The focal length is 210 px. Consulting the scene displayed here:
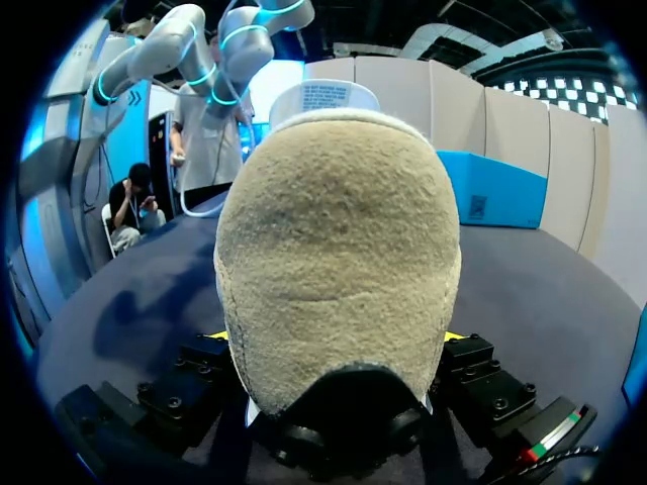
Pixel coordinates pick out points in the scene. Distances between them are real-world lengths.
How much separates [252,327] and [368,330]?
0.032 metres

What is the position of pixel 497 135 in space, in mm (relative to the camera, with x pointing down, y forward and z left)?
(-1174, 1515, -1665)

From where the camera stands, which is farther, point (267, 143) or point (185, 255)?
point (185, 255)

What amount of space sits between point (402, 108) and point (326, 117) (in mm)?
1943

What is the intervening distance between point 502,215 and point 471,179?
0.128 metres

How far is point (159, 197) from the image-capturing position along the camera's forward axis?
1.963m

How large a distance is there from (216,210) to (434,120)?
1818mm

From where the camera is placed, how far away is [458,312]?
15.2 cm

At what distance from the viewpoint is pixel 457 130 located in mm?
1531

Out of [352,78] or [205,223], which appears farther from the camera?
[352,78]

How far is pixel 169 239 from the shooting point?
288 mm

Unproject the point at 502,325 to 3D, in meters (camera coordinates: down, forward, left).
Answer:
(0.064, 0.130, -0.138)

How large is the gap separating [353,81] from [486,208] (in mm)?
1826

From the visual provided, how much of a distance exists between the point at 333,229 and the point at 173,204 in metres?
3.001

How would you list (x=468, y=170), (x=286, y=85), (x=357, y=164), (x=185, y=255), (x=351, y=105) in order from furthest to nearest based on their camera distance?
(x=286, y=85) → (x=468, y=170) → (x=185, y=255) → (x=351, y=105) → (x=357, y=164)

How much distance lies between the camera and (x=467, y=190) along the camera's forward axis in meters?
0.340

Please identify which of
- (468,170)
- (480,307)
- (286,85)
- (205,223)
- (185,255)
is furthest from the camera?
(286,85)

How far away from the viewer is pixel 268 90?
1.398 meters

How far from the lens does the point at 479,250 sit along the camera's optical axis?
0.860 ft

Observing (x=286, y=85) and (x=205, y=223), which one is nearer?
(x=205, y=223)

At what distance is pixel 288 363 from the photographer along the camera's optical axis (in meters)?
0.051

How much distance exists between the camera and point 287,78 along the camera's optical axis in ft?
4.592

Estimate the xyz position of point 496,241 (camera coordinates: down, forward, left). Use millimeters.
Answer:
(-11, 291, -272)
